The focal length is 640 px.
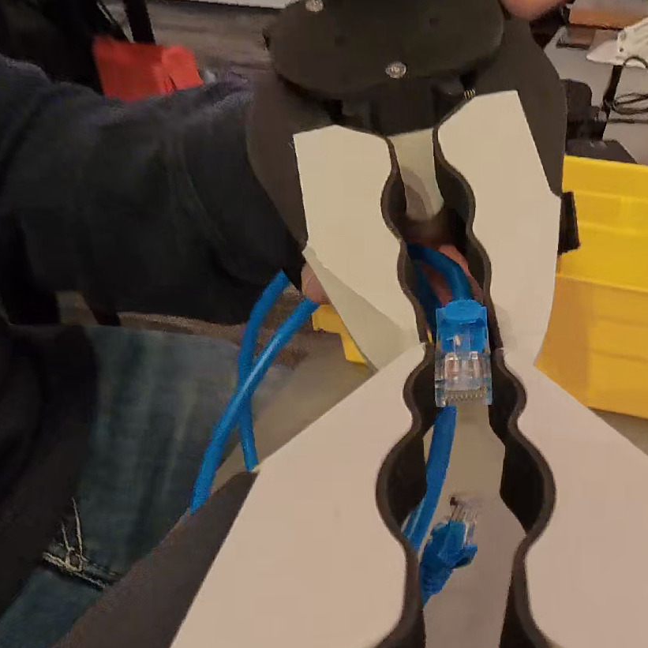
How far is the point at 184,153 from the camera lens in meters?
0.35

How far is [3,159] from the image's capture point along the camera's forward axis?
1.359ft

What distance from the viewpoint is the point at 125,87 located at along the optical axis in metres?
3.15

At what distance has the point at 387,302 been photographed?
162 millimetres

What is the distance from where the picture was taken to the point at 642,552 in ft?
0.23

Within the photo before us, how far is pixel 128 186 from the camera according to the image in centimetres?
37.0

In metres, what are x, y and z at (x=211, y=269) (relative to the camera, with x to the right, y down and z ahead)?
(-0.052, -0.025, 0.364)

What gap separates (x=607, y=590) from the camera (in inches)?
2.63

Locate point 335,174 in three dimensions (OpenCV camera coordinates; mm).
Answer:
(7, -40, 190)

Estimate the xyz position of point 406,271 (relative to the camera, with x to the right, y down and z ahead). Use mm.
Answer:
(23, -12, 169)

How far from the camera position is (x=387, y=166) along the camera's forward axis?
7.38 inches

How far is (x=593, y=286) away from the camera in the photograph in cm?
34.9
